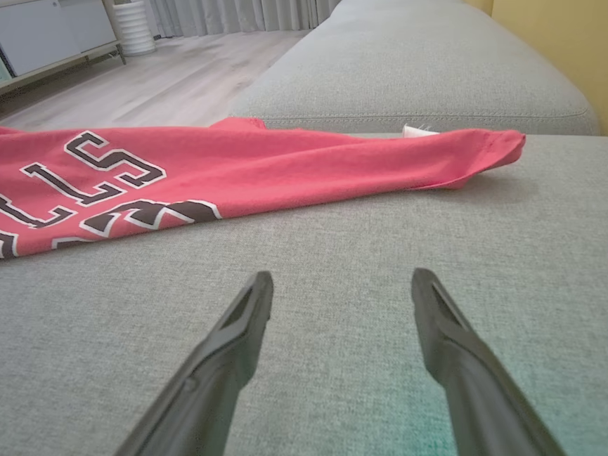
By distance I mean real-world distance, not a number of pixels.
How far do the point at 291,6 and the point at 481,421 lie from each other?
3.74m

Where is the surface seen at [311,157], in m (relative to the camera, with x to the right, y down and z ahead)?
(0.006, -0.047, 0.233)

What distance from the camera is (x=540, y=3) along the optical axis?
0.75 m

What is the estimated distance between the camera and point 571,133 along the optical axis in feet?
1.39

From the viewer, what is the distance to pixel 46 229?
0.21 m

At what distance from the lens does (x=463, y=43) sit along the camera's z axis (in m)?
0.63

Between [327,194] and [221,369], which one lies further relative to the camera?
[327,194]

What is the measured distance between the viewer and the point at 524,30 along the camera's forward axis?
2.739ft

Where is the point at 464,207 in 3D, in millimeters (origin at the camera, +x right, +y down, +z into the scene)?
(96, -12, 199)

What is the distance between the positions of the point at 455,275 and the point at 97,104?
2.25 metres

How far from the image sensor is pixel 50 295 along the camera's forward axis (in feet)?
0.59

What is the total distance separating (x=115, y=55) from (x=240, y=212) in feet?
11.21

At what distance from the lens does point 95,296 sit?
175 mm

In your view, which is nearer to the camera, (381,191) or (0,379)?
(0,379)

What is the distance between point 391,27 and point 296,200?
743 millimetres

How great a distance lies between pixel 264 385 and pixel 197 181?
0.513 ft

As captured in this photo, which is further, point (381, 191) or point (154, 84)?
point (154, 84)

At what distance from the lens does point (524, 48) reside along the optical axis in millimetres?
624

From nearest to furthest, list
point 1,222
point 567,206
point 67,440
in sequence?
point 67,440, point 567,206, point 1,222

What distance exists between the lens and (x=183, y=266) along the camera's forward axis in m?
0.18

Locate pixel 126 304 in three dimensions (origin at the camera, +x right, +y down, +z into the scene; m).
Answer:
(-0.082, 0.036, 0.167)

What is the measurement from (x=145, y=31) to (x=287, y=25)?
120.0cm

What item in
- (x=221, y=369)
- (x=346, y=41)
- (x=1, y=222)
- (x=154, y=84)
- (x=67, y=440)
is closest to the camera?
(x=221, y=369)
